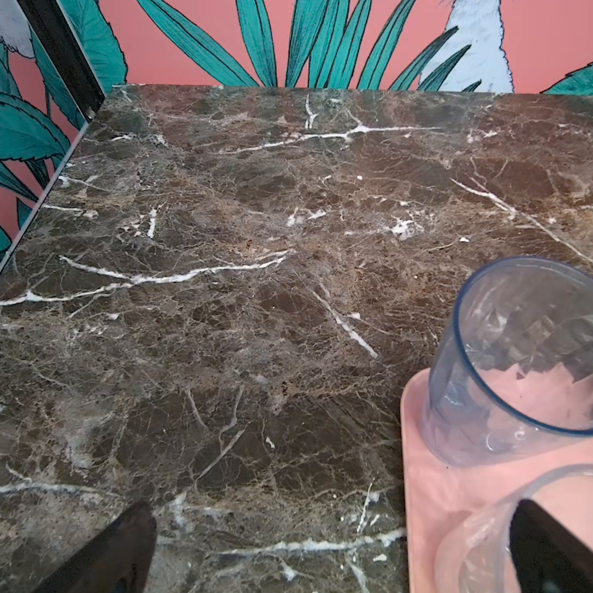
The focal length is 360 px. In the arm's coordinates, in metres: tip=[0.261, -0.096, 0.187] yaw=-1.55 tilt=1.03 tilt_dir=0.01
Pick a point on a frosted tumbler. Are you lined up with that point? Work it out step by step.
Frosted tumbler: at (567, 322)
Where the gripper would land if it went straight down: (320, 547)
Error right in the image ≈ 0.125 m
Error up in the image ≈ 0.086 m
Image right, in the arm's axes = (cos(yaw), sin(yaw)) = (cos(-1.55), sin(-1.55)) = (0.021, -1.000)
Image up, in the arm's axes = (-sin(yaw), cos(yaw)) = (1.000, 0.021)
Move = error right × image right + error up × image up = 0.125 × (0.021, -1.000) + 0.086 × (1.000, 0.021) = (0.089, -0.123) m
Target = tip + move = (0.261, -0.096) + (0.089, -0.123) = (0.350, -0.219) m
Length of the move = √(0.089² + (-0.123)²) = 0.152 m
Lined up (within 0.02 m)? 0.152 ≥ 0.02, so no
